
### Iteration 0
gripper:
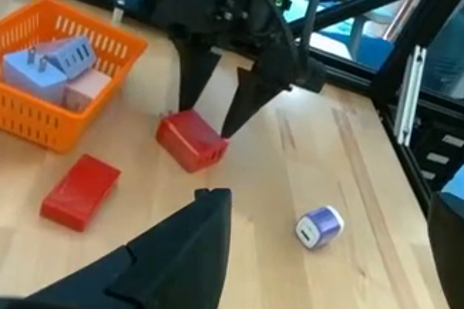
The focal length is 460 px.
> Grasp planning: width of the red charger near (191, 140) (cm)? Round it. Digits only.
7

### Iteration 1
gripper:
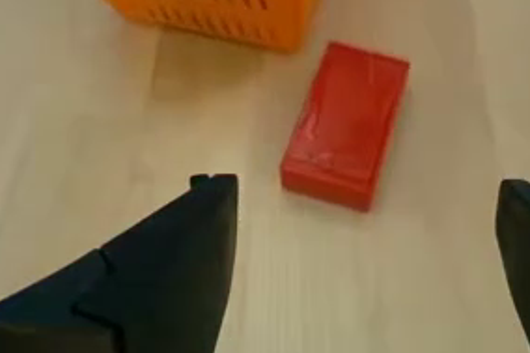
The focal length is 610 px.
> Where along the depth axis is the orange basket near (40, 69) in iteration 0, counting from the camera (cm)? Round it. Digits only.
37
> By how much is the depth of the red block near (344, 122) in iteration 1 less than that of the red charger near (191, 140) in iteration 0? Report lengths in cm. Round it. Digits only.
22
